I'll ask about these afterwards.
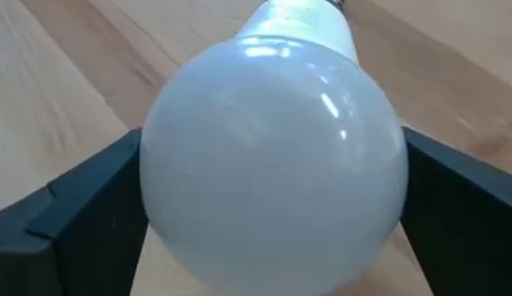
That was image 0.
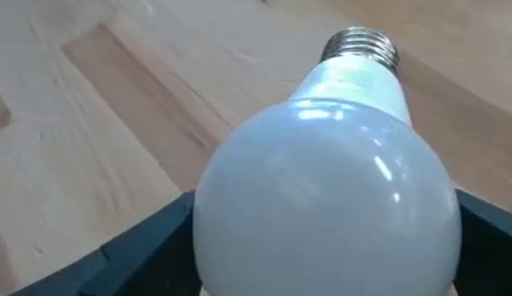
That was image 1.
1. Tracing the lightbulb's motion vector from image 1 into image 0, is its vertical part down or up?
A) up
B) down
A) up
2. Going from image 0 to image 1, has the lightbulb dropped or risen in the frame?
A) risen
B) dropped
B) dropped
